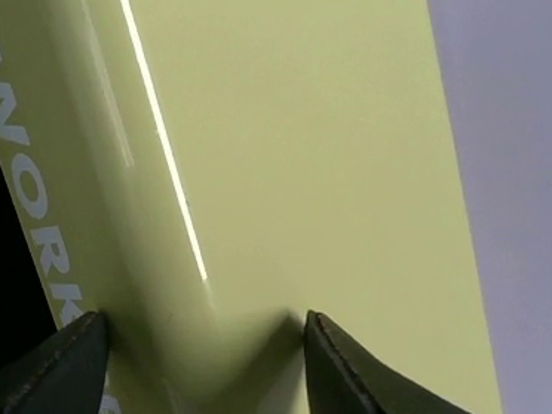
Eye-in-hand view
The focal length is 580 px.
1. Can you tell how far pixel (66,40) is from the camera?
11.7 centimetres from the camera.
2. Which is closer to where the photo was taken from, pixel (380,12) or pixel (546,116)?
Pixel (380,12) is closest.
3. Given pixel (239,71) and pixel (383,242), return the one closer to the camera.
Pixel (239,71) is closer to the camera.
4. If I drew a straight line from pixel (66,40) to pixel (380,12), how long would it be?
Straight line: 10.4 centimetres.
